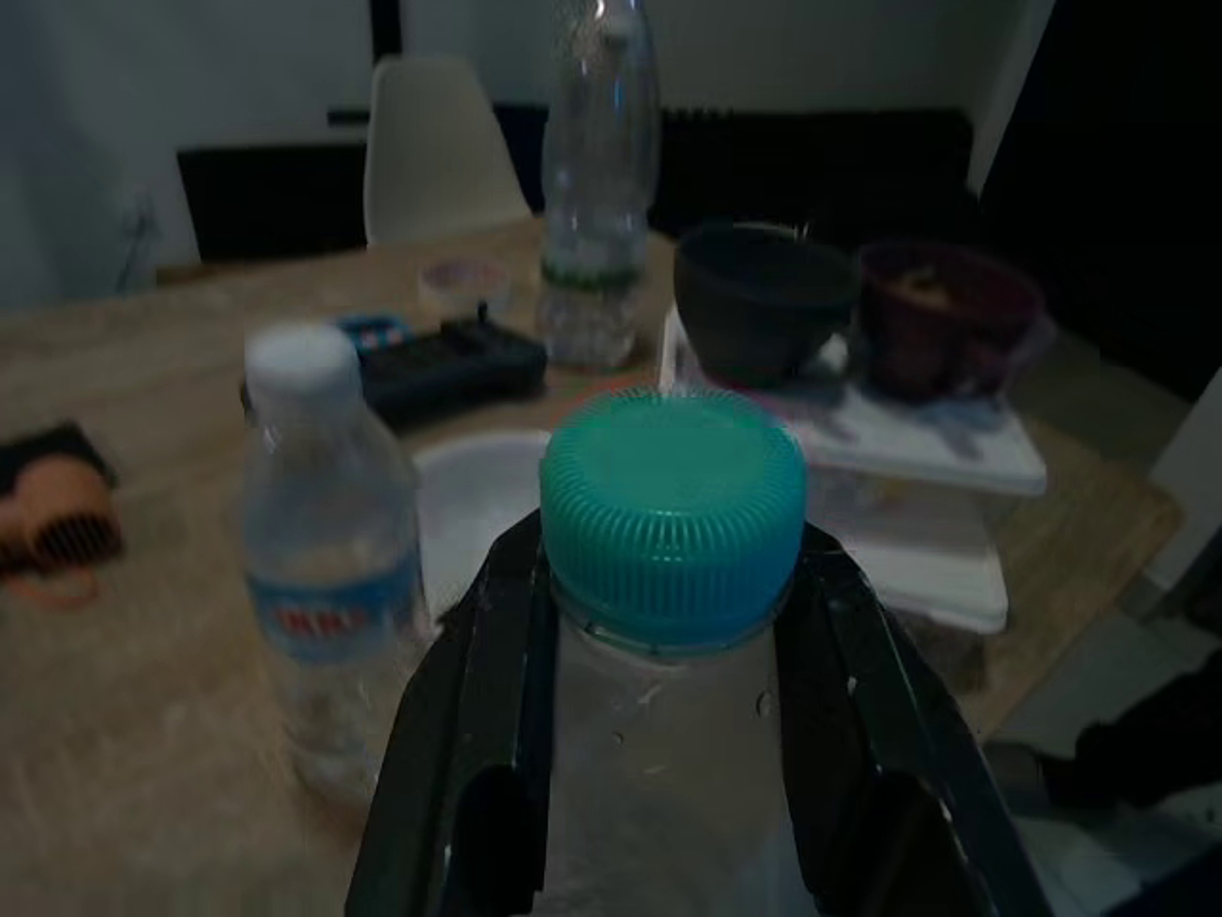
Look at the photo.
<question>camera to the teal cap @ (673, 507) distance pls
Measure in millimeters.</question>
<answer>74 millimeters.</answer>
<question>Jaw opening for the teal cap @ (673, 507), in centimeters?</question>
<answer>2.6 centimeters.</answer>
